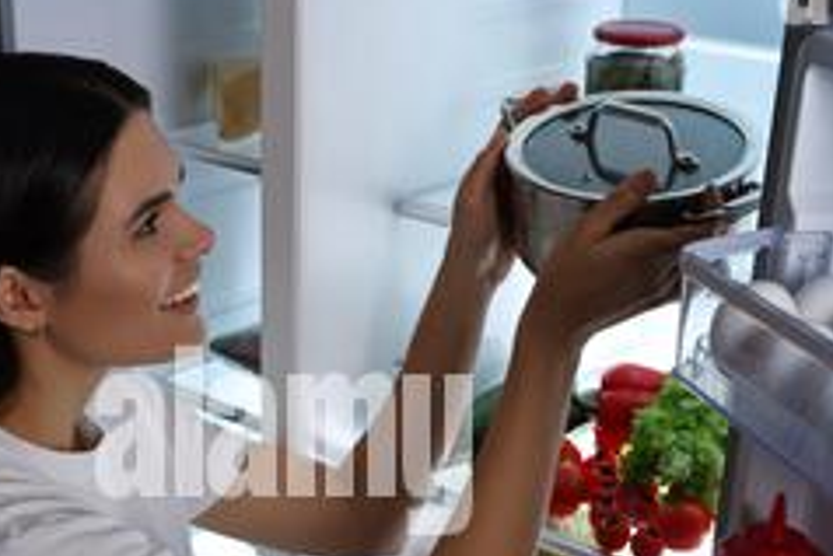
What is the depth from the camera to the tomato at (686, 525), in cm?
146.0
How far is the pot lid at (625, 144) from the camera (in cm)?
110.0
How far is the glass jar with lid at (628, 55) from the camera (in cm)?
130.7
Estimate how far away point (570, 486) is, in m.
1.544
